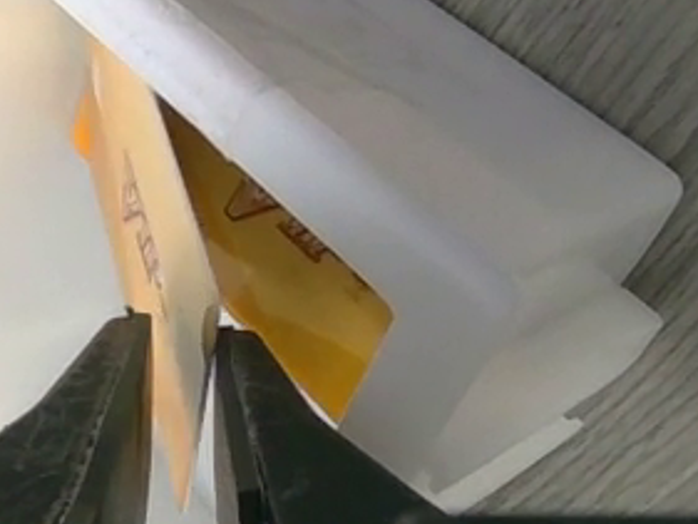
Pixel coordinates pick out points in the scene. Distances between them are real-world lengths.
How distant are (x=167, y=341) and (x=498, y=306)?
0.180 ft

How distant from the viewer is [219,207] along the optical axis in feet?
0.620

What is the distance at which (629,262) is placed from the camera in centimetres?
18.1

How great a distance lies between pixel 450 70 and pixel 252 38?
0.042m

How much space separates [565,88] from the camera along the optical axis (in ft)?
0.627

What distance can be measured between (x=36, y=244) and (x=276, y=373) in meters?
0.129

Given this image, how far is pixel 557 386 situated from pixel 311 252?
48 mm

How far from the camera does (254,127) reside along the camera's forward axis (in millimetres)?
130

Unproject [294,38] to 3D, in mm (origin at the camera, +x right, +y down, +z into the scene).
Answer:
(-8, -33, 158)

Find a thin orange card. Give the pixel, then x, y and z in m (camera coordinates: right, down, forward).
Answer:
[150,212], at (-0.030, -0.007, 0.156)

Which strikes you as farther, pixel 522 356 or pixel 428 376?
pixel 522 356

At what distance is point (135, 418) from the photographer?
0.416 ft

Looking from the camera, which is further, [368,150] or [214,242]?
[214,242]

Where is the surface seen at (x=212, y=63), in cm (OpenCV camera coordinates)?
(-1.7, -2.5, 13.3)

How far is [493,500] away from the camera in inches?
8.75

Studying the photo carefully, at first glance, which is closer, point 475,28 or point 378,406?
point 378,406

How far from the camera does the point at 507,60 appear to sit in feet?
0.625

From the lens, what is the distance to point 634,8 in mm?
180
